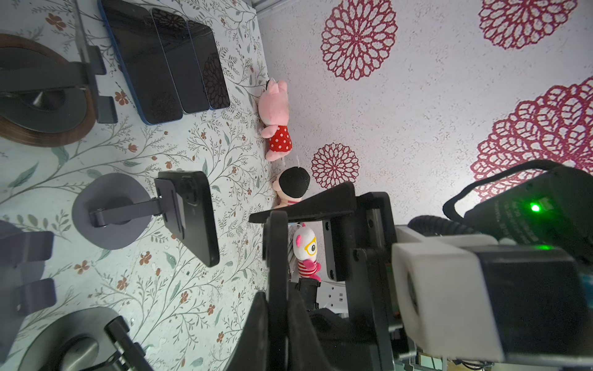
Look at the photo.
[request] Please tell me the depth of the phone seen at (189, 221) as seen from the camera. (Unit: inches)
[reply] 7.0 inches
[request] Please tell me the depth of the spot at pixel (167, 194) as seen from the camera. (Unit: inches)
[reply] 8.5 inches
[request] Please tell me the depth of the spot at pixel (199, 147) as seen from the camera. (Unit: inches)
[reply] 15.2 inches
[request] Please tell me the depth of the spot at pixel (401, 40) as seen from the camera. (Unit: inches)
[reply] 22.6 inches
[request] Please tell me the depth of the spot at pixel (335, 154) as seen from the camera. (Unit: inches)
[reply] 29.3 inches
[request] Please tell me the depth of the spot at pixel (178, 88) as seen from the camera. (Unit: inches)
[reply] 13.6 inches
